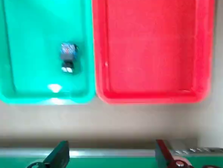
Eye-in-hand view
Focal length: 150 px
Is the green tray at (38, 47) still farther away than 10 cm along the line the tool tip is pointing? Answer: Yes.
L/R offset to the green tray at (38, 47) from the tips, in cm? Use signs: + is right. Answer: -21.0
